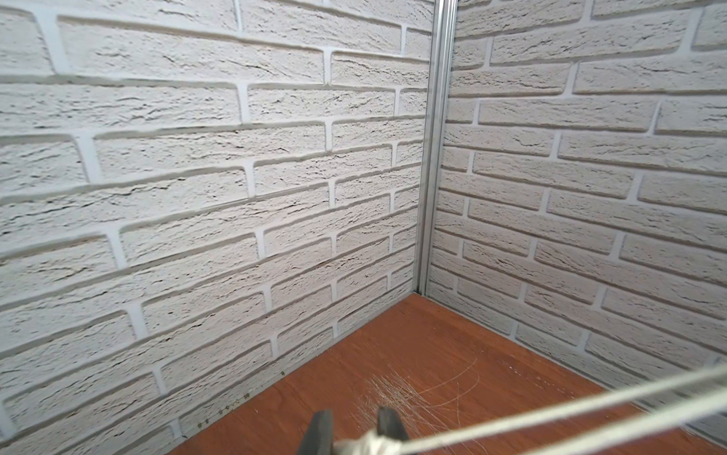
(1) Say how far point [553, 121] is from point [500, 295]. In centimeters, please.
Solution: 33.1 cm
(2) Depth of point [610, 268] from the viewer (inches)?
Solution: 20.3 in
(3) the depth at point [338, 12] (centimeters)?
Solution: 49.1 cm
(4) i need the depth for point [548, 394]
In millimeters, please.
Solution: 497 mm
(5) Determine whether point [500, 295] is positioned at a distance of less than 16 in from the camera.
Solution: no
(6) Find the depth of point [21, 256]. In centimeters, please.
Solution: 28.9 cm
